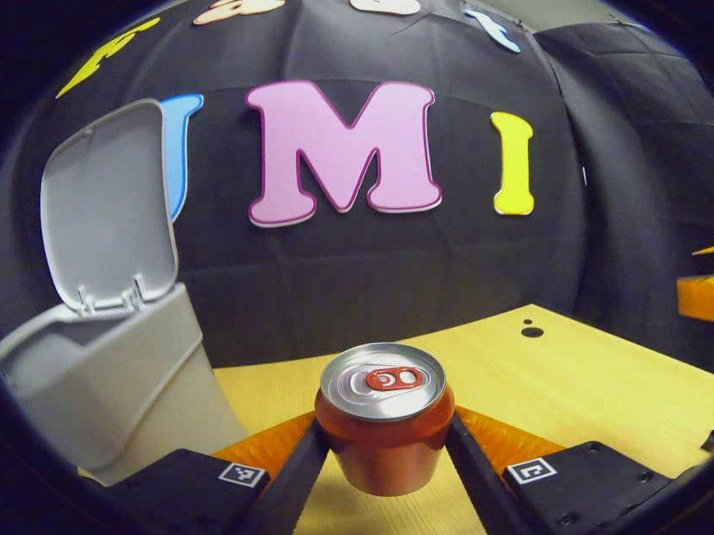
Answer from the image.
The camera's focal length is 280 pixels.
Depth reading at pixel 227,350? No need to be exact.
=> About 50 centimetres from the camera.
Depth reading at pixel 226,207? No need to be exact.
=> About 41 centimetres from the camera.
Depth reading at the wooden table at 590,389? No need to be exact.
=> About 29 centimetres from the camera.
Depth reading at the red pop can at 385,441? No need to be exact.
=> About 9 centimetres from the camera.
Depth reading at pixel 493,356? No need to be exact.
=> About 48 centimetres from the camera.
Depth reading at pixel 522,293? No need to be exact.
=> About 66 centimetres from the camera.
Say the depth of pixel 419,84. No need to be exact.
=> Close to 43 centimetres.
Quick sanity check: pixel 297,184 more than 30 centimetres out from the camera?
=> yes
